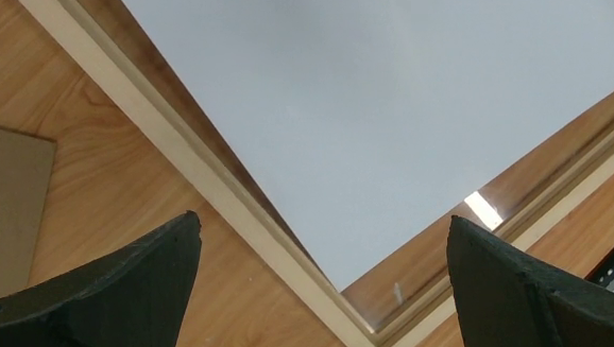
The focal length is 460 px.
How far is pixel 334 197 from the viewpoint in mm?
308

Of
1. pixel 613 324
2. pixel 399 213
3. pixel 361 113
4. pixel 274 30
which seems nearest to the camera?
pixel 613 324

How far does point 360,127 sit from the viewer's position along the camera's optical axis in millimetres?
301

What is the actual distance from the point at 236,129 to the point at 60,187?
12.2 cm

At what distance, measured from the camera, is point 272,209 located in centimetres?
30.2

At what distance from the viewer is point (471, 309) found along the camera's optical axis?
0.123 meters

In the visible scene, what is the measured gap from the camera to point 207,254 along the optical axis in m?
0.323

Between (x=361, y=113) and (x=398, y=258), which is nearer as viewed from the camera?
(x=361, y=113)

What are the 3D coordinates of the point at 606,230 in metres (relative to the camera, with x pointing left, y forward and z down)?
(-0.253, 0.375, 0.049)

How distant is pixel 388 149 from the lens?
309mm

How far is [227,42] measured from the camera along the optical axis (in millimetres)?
271

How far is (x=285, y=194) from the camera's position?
0.982 ft

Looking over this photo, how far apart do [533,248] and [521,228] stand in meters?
0.040

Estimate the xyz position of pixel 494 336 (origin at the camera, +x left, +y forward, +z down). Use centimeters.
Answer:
(-4.4, 10.6, 3.9)

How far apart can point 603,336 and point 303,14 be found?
0.249 metres

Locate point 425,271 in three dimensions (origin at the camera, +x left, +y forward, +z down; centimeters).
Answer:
(-9.2, 35.2, 7.6)

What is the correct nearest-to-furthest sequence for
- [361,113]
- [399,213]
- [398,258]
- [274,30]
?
[274,30], [361,113], [399,213], [398,258]

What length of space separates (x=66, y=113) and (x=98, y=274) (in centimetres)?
23.3

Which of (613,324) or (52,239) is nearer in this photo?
(613,324)

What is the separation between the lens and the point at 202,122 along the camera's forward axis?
0.288 metres

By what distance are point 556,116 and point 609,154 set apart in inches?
2.15

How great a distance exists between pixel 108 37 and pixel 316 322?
23.8 centimetres

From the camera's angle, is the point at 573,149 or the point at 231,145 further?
the point at 573,149
